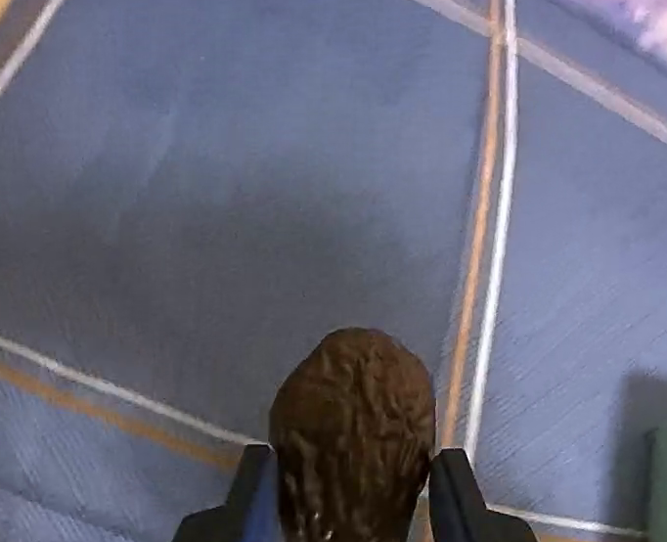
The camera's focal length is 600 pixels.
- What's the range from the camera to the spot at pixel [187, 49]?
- 21.7 cm
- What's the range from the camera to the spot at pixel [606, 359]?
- 23.3 cm
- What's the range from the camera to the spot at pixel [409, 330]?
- 20.7 cm
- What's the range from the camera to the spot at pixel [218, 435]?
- 17.3 cm
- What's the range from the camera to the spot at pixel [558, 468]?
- 20.8 cm
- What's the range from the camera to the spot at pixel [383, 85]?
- 24.3 cm
